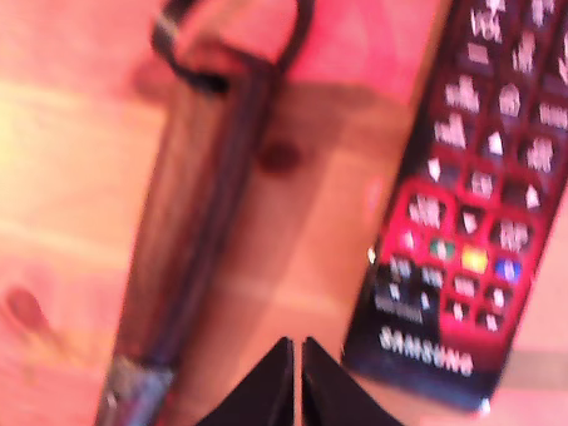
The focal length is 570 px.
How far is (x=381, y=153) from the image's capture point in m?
0.185

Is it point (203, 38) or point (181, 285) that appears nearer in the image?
point (181, 285)

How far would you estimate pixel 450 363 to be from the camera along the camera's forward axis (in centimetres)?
16.2

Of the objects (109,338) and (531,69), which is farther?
(109,338)

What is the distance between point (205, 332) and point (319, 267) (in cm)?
4.5

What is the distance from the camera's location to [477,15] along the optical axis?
0.158 m

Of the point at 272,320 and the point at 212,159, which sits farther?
the point at 272,320

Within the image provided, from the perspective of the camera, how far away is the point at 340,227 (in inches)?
7.37

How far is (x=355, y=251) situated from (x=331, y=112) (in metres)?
0.046

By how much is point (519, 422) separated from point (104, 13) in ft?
0.633

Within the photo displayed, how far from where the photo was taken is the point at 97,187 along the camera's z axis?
19.9 centimetres

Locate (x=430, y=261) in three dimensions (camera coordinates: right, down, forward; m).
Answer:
(0.042, 0.014, 0.161)

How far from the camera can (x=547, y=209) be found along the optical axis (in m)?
0.156

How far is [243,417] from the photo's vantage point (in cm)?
9.1

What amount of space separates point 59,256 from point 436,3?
5.99 inches

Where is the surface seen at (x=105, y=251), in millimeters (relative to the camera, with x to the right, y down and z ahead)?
(-62, 13, 199)

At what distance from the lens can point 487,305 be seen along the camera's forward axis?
159 mm

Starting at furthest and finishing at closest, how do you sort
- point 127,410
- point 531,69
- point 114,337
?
point 114,337
point 127,410
point 531,69

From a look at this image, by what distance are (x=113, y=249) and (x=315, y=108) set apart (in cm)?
8.5

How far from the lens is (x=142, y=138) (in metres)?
0.197

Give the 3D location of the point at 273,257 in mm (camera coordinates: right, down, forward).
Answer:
(-3, 15, 191)

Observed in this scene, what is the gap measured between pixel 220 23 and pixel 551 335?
0.481ft

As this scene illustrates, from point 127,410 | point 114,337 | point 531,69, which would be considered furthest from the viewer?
point 114,337
